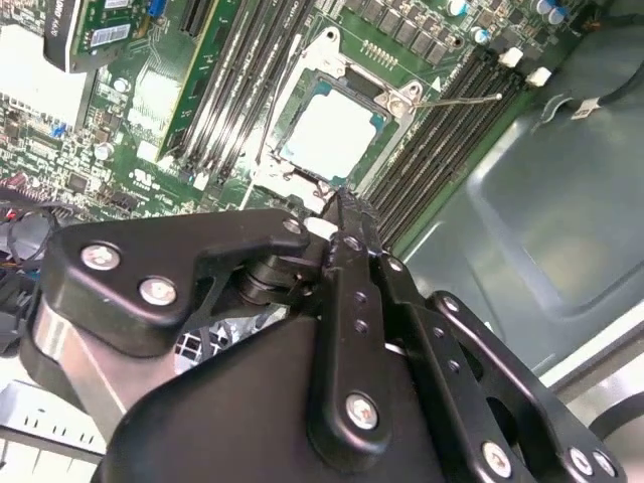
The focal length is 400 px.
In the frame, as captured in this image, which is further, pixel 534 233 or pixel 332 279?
pixel 534 233

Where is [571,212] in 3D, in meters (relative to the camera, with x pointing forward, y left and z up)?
(0.178, -0.113, 0.012)

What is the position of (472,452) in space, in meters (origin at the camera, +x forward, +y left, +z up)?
(0.064, -0.025, -0.034)

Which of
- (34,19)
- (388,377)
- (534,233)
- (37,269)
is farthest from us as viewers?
(37,269)

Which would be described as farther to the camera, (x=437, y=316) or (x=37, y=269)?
(x=37, y=269)

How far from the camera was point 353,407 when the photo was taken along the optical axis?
0.204 ft

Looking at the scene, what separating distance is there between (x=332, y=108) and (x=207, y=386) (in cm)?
19.6

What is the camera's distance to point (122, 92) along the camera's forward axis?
0.763 feet

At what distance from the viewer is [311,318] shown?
0.089 m

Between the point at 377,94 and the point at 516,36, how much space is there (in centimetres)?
7.9

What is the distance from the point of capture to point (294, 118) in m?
0.237

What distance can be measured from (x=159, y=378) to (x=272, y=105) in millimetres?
196

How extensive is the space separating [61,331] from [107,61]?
0.573 ft

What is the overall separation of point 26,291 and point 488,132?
302 millimetres

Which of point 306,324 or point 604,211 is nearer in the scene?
point 306,324

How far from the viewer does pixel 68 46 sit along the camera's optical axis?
0.157 meters

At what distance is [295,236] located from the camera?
0.109 m

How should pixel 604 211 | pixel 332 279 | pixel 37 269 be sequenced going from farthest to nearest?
pixel 37 269, pixel 604 211, pixel 332 279

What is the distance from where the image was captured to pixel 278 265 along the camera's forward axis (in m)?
0.106

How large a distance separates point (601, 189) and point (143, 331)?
0.185 m

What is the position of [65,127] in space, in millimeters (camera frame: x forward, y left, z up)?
(242, 156, 69)

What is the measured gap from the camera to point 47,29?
6.08 inches

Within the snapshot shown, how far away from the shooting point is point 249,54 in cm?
22.0
